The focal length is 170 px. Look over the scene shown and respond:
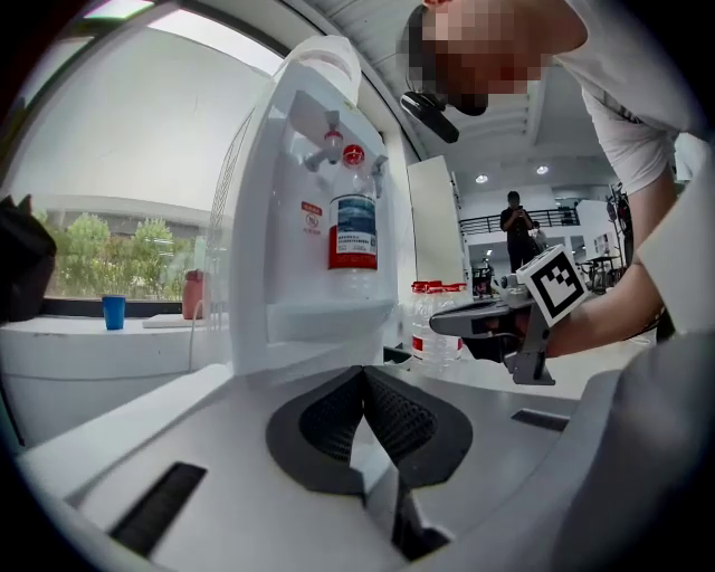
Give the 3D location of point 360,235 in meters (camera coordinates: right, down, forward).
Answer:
(0.001, -0.056, 0.181)

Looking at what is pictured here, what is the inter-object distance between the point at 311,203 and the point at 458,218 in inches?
62.03

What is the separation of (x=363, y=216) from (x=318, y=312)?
0.117 m

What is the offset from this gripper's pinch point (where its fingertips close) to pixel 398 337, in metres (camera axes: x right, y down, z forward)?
(0.258, 0.305, 1.008)

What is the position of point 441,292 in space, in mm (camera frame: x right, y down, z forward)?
(392, 29, 758)

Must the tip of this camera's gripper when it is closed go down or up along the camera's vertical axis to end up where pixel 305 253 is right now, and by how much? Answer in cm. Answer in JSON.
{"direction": "up", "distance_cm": 9.2}

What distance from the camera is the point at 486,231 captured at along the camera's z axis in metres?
5.518

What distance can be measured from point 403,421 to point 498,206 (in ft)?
22.755

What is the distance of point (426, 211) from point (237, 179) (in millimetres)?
1651

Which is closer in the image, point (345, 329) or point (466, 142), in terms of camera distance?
point (345, 329)

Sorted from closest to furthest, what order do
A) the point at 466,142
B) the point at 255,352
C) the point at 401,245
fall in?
the point at 255,352
the point at 401,245
the point at 466,142

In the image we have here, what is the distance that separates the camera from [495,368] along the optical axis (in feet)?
2.402

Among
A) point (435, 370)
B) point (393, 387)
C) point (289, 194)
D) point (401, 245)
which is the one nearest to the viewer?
point (393, 387)

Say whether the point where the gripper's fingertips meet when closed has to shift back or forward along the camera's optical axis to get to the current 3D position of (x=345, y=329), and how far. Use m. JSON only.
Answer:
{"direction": "forward", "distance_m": 0.066}

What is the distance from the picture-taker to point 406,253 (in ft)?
5.196

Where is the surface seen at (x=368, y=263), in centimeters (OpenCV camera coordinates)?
(0.9, -2.5, 18.5)

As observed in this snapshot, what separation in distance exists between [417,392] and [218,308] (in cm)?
17.0

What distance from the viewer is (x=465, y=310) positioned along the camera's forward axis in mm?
206

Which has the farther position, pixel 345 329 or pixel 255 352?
pixel 345 329

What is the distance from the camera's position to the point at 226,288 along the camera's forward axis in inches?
4.32

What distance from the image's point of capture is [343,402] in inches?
3.20

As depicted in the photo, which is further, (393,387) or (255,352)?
(255,352)

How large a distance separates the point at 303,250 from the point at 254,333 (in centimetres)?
10.9

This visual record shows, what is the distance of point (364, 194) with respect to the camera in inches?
7.30

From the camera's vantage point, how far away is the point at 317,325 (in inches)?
5.79

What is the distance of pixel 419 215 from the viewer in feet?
4.956

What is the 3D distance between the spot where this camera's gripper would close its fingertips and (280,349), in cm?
7.6
